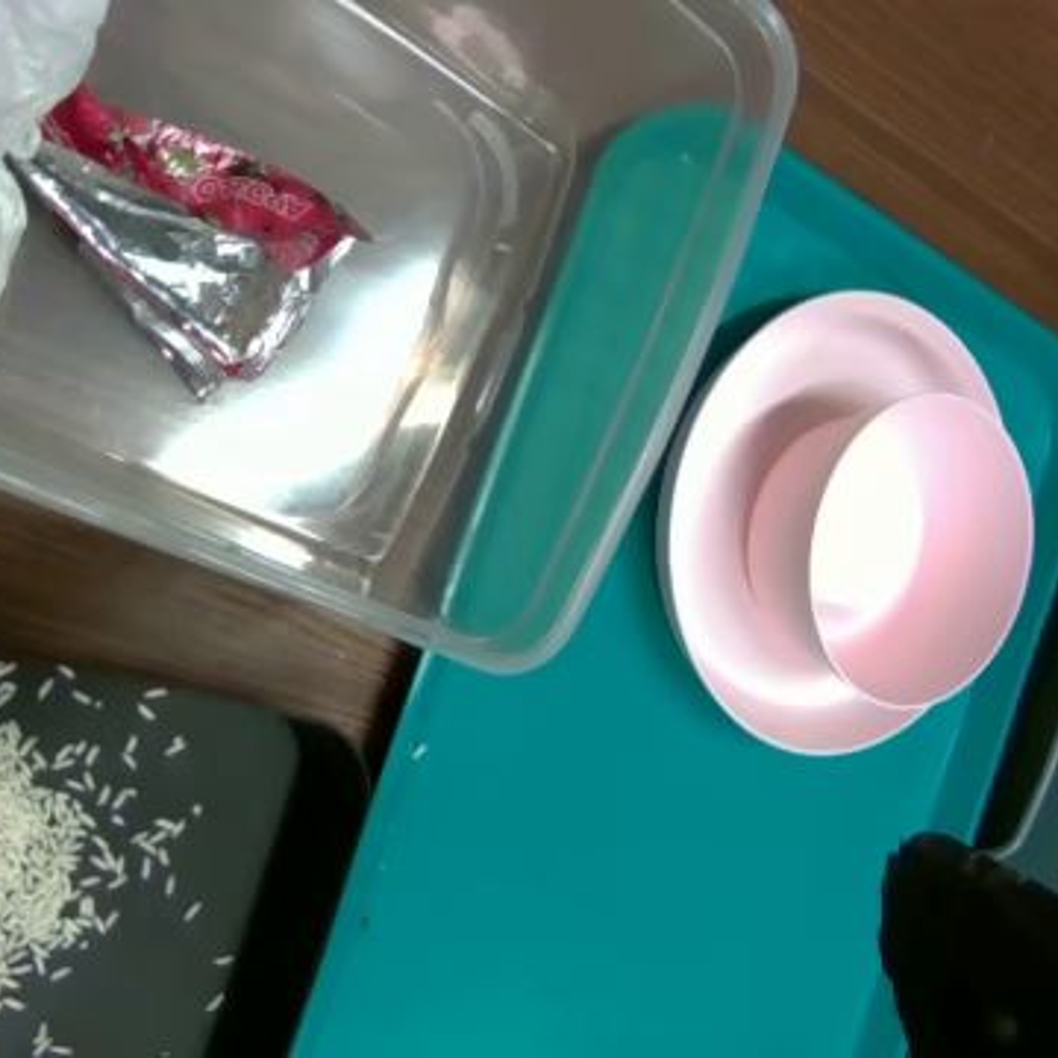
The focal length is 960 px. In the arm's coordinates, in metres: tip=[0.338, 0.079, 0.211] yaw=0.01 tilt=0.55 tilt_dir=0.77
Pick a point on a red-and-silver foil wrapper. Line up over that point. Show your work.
Red-and-silver foil wrapper: pixel (216, 245)
Going straight down, the gripper lands at: (139, 579)
Gap right in the picture ≈ 0.019 m
Gap up in the picture ≈ 0.098 m
Picture right, in the arm's axes = (cos(yaw), sin(yaw)) = (cos(0.01), sin(0.01)) = (1.000, 0.010)
Picture up, in the arm's axes = (-sin(yaw), cos(yaw)) = (-0.010, 1.000)
Move = gap right × picture right + gap up × picture up = 0.019 × (1.000, 0.010) + 0.098 × (-0.010, 1.000) = (0.018, 0.098) m
New position = tip + move = (0.338, 0.079) + (0.018, 0.098) = (0.356, 0.177) m
Length of the move = √(0.018² + 0.098²) = 0.100 m
Lined up before moving (within 0.02 m)? 0.100 ≥ 0.02, so no
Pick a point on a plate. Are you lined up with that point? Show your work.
Plate: pixel (856, 351)
Going straight down, the gripper lands at: (139, 579)
Gap right in the picture ≈ 0.278 m
Gap up in the picture ≈ 0.082 m
Picture right, in the arm's axes = (cos(yaw), sin(yaw)) = (cos(0.01), sin(0.01)) = (1.000, 0.010)
Picture up, in the arm's axes = (-sin(yaw), cos(yaw)) = (-0.010, 1.000)
Move = gap right × picture right + gap up × picture up = 0.278 × (1.000, 0.010) + 0.082 × (-0.010, 1.000) = (0.277, 0.085) m
New position = tip + move = (0.338, 0.079) + (0.277, 0.085) = (0.615, 0.164) m
Length of the move = √(0.277² + 0.085²) = 0.290 m
Lined up (within 0.02 m)? 0.290 ≥ 0.02, so no
